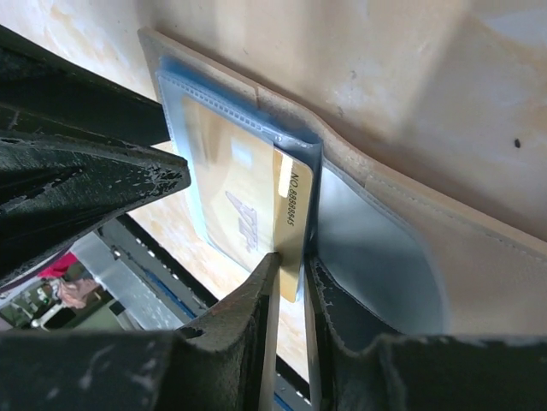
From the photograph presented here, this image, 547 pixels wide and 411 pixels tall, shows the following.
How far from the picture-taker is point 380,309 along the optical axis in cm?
12.8

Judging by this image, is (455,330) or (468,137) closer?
(468,137)

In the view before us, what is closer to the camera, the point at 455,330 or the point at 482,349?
the point at 482,349

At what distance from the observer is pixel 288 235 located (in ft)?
0.440

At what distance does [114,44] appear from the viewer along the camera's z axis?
0.164 metres

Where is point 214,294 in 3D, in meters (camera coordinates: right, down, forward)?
(-0.047, 0.071, 0.298)

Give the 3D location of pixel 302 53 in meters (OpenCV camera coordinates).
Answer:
(0.008, -0.039, 0.095)

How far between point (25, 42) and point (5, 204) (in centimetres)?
5.0

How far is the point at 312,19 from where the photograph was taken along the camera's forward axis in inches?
3.43

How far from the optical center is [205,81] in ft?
0.404

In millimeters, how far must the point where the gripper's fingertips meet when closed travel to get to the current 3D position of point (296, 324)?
77

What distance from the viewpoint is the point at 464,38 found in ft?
0.216

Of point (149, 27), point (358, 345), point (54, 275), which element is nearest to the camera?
point (358, 345)

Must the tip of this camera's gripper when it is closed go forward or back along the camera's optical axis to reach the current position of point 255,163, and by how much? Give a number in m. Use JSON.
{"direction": "back", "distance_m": 0.026}

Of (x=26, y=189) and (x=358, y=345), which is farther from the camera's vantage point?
(x=26, y=189)

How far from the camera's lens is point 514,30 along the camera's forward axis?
60mm

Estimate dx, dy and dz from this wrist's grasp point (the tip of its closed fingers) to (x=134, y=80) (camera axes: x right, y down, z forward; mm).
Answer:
(-70, -78, 22)

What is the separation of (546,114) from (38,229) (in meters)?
0.139

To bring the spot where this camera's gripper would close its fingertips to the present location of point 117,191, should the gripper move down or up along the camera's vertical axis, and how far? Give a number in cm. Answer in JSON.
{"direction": "up", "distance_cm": 2.6}

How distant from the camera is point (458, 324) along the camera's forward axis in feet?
0.357

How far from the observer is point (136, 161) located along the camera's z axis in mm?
118

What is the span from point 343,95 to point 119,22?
0.107 m

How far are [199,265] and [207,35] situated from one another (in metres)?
0.190

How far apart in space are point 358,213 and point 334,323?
40 millimetres

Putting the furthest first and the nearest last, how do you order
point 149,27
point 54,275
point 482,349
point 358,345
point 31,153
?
point 54,275
point 149,27
point 31,153
point 358,345
point 482,349

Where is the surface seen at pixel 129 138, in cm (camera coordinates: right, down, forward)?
(-5.5, -2.6, 14.7)
